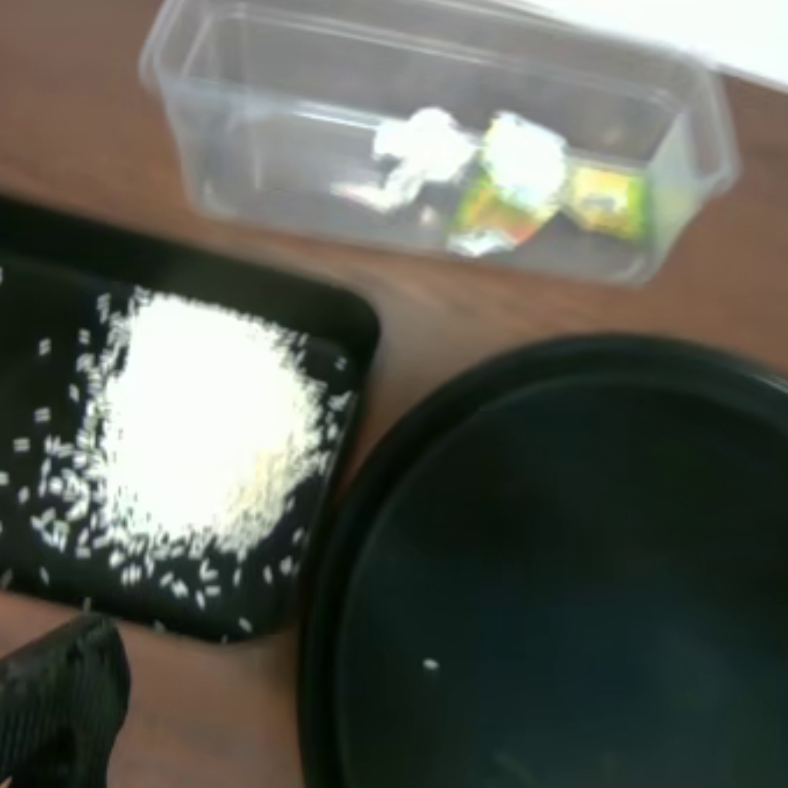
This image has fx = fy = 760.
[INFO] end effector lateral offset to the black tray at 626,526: Right by 0.073 metres
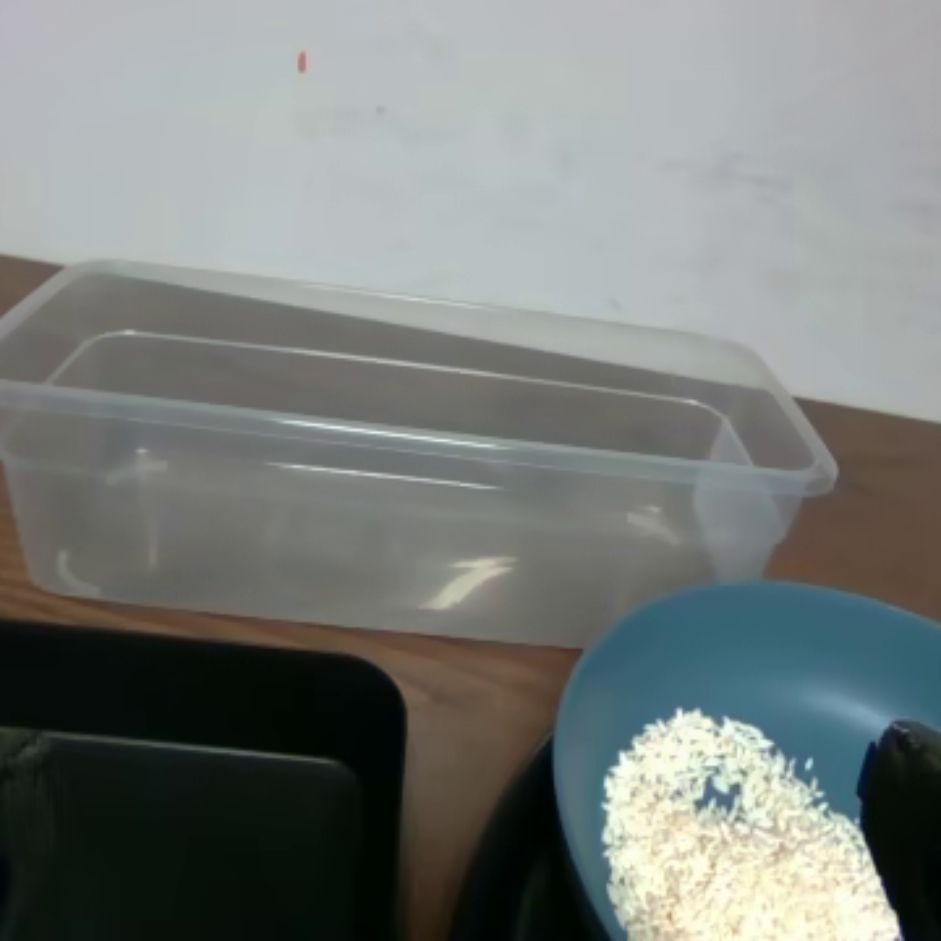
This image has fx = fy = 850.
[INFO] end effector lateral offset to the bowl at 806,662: Right by 0.130 metres
